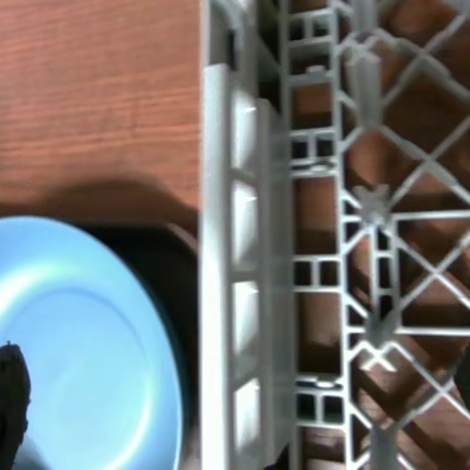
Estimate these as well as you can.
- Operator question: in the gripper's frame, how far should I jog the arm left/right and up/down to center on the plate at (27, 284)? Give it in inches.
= left by 5.4, then down by 3.4
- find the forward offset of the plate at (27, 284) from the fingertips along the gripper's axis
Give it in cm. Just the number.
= 17.1
